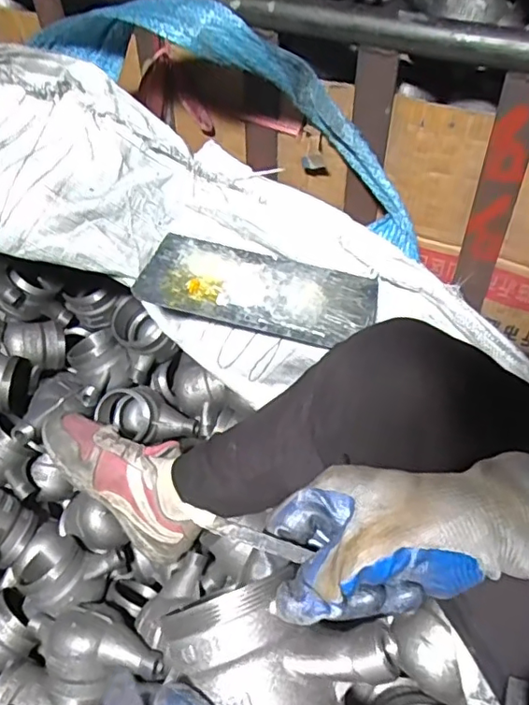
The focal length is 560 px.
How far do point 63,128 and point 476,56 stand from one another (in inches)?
15.34

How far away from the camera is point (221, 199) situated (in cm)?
60.0

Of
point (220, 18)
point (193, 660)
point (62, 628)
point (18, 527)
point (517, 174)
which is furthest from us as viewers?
point (18, 527)

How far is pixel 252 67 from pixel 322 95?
3.61 inches

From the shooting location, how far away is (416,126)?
55.2 cm

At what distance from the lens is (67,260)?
22.38 inches

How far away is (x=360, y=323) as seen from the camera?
555 millimetres

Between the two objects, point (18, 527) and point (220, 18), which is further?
point (18, 527)

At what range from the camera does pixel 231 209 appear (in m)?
0.601

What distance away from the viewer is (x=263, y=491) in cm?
54.8

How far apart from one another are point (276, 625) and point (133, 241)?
43.4 cm

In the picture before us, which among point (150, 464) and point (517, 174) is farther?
point (150, 464)

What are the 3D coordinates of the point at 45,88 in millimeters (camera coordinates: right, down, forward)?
(-212, -255, 543)

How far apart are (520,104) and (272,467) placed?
0.399 m

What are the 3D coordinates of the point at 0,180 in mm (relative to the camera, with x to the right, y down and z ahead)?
(-246, -160, 522)

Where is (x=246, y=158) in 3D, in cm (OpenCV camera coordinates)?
(-2.2, -23.1, 66.8)

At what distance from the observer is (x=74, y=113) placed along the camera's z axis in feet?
1.817

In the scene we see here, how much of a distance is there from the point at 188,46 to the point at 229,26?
37 mm

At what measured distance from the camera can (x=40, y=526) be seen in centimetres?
74.8

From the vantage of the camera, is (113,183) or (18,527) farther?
(18,527)

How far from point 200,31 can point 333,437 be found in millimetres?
349

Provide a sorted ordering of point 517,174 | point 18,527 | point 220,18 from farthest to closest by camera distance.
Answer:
1. point 18,527
2. point 517,174
3. point 220,18

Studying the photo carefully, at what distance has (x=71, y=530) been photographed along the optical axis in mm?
702
